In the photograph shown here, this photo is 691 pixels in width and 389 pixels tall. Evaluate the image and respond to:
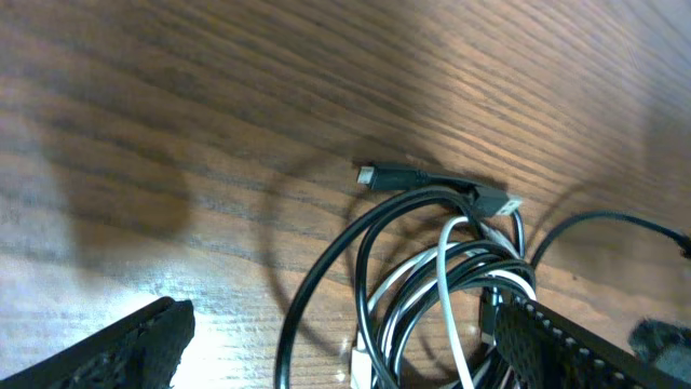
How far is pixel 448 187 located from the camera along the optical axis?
0.16 metres

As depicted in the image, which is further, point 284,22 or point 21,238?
point 284,22

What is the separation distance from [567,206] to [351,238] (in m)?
0.15

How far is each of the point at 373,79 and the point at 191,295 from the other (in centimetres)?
10.7

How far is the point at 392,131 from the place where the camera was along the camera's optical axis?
0.15 metres

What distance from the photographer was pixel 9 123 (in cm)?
9.5

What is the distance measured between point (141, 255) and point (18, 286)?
0.03 meters

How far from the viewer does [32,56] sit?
95 millimetres

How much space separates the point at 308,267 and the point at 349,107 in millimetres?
66

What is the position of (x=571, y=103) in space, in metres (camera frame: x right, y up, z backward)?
(0.131, 0.054, -0.204)

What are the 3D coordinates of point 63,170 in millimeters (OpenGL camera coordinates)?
(-84, 7, -102)

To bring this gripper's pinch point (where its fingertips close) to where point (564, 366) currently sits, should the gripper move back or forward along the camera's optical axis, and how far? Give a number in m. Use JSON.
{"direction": "back", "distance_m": 0.019}

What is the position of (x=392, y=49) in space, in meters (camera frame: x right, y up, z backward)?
(0.018, 0.061, -0.145)

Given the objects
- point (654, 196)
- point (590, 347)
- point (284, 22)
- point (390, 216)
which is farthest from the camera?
point (654, 196)

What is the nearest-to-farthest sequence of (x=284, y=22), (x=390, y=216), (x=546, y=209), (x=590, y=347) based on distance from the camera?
1. (x=590, y=347)
2. (x=284, y=22)
3. (x=390, y=216)
4. (x=546, y=209)

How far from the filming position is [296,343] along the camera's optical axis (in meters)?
0.14

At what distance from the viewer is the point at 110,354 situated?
70 mm

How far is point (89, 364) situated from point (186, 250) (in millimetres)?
58

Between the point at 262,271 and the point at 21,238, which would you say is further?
the point at 262,271

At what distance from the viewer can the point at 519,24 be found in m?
0.18

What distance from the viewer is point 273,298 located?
0.14 metres

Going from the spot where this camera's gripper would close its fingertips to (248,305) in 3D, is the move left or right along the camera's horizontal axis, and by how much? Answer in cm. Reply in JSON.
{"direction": "left", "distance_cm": 3.7}

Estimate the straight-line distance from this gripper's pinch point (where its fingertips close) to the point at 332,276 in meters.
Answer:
0.05

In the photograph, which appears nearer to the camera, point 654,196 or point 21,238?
point 21,238

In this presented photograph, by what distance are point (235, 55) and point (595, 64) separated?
21.0 cm

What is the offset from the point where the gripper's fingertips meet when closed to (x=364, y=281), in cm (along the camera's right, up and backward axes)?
(0.8, -0.1, -4.7)

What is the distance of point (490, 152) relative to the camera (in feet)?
0.59
